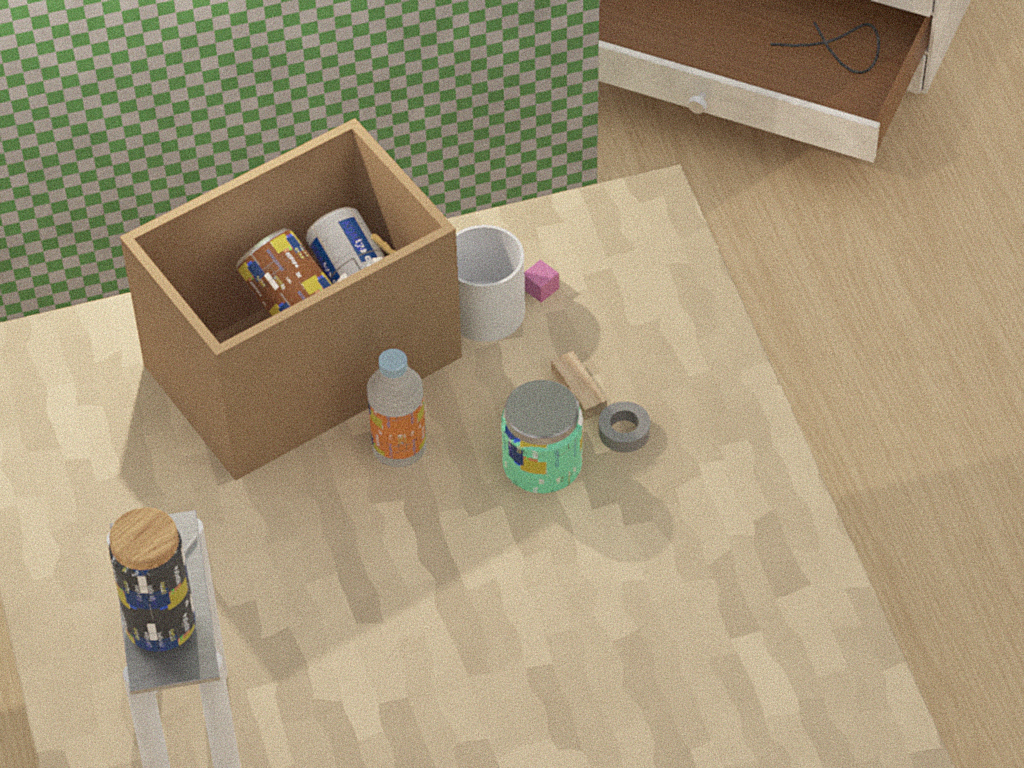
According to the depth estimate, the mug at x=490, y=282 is 11 feet from the camera.
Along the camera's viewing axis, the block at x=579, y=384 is 11 feet out.
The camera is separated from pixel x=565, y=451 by 10 feet.
